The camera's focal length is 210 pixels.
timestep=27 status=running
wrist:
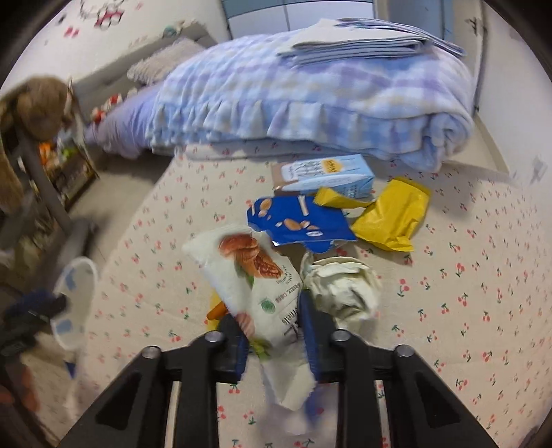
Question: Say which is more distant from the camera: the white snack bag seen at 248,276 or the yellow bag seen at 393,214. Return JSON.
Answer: {"estimate": "yellow bag"}

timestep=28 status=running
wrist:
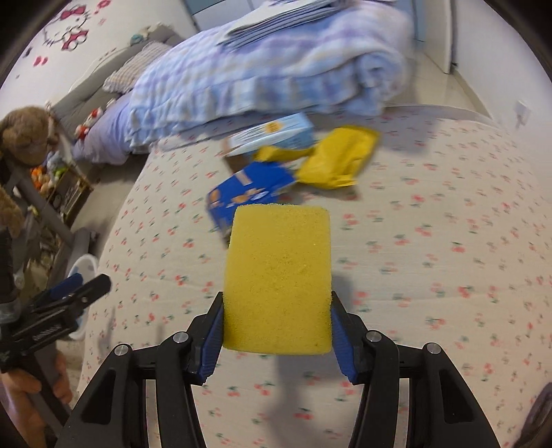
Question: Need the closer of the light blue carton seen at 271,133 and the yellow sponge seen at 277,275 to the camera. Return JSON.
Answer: {"estimate": "yellow sponge"}

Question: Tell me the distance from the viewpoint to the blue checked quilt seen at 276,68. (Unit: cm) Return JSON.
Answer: {"estimate_cm": 21.5}

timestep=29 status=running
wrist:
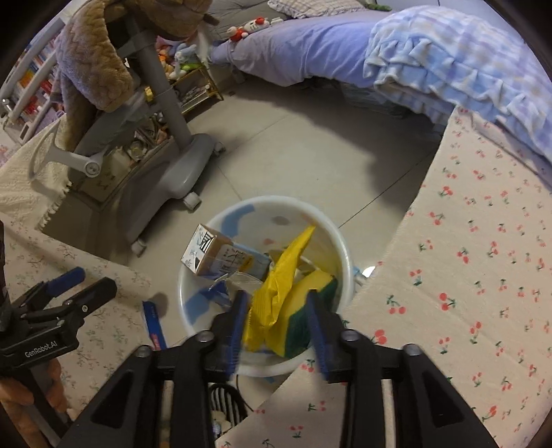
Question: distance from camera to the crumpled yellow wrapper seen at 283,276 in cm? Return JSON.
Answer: {"estimate_cm": 17.7}

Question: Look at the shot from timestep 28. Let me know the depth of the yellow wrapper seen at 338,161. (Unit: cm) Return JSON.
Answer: {"estimate_cm": 22.0}

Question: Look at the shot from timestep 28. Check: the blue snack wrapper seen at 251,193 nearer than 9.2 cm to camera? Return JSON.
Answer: {"estimate": false}

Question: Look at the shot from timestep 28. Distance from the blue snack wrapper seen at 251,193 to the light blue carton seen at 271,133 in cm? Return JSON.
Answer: {"estimate_cm": 9.0}

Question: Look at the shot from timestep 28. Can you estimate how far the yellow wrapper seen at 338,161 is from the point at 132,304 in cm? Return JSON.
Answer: {"estimate_cm": 31.6}

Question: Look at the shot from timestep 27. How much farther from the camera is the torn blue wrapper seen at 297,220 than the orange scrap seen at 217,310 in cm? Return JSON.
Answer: {"estimate_cm": 5.6}

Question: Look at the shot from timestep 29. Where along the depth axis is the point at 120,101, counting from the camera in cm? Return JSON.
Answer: {"estimate_cm": 35.2}

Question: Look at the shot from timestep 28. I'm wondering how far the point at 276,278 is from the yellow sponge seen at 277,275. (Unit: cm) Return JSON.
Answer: {"estimate_cm": 0.2}

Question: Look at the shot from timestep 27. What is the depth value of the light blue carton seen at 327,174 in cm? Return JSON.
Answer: {"estimate_cm": 22.6}

